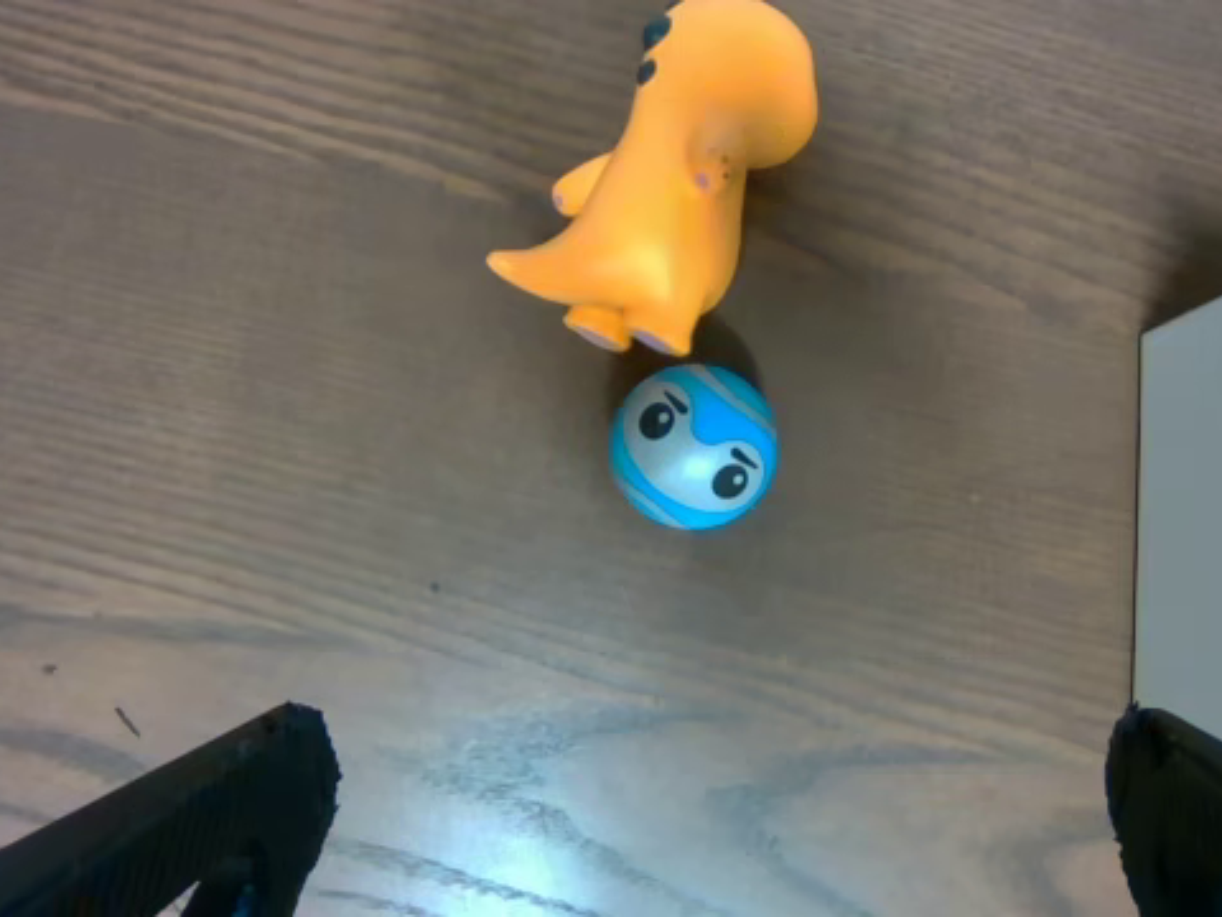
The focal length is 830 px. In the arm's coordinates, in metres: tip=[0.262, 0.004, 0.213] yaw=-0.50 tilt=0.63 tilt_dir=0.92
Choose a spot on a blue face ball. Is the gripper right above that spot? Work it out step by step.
Blue face ball: pixel (696, 441)
Where the gripper would land: (644, 646)
Gap right in the picture: about 0.013 m
Gap up in the picture: about 0.068 m
Picture right, in the arm's axes = (cos(yaw), sin(yaw)) = (cos(-0.50), sin(-0.50)) = (0.878, -0.479)
Picture up, in the arm's axes = (-sin(yaw), cos(yaw)) = (0.479, 0.878)
Move = gap right * picture right + gap up * picture up = 0.013 * (0.878, -0.479) + 0.068 * (0.479, 0.878) = (0.044, 0.053) m
New position = tip + move = (0.262, 0.004) + (0.044, 0.053) = (0.306, 0.057) m
Length of the move = sqrt(0.044^2 + 0.053^2) = 0.069 m
Lined up (within 0.02 m)? 0.069 >= 0.02, so no
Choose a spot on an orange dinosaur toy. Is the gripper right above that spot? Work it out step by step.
Orange dinosaur toy: pixel (640, 258)
Where the gripper would land: (644, 646)
Gap right in the picture: about -0.006 m
Gap up in the picture: about 0.130 m
Picture right, in the arm's axes = (cos(yaw), sin(yaw)) = (cos(-0.50), sin(-0.50)) = (0.878, -0.479)
Picture up, in the arm's axes = (-sin(yaw), cos(yaw)) = (0.479, 0.878)
Move = gap right * picture right + gap up * picture up = -0.006 * (0.878, -0.479) + 0.130 * (0.479, 0.878) = (0.057, 0.117) m
New position = tip + move = (0.262, 0.004) + (0.057, 0.117) = (0.319, 0.121) m
Length of the move = sqrt(0.057^2 + 0.117^2) = 0.130 m
Lined up (within 0.02 m)? 0.130 >= 0.02, so no
